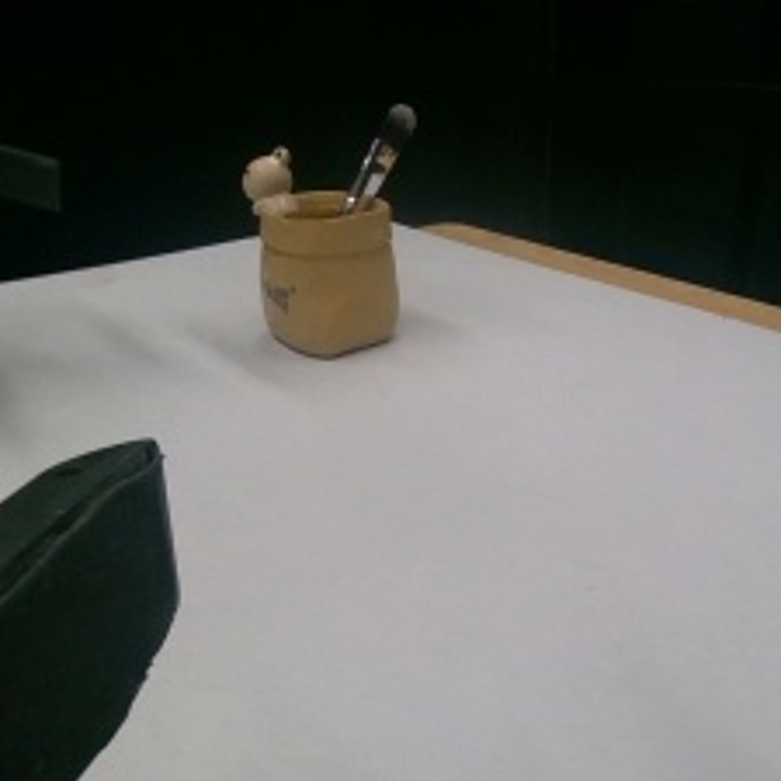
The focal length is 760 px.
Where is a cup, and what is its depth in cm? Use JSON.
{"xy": [331, 293], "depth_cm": 40.5}
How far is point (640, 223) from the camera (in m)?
1.611
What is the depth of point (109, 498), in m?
0.076
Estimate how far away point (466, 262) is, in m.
0.586
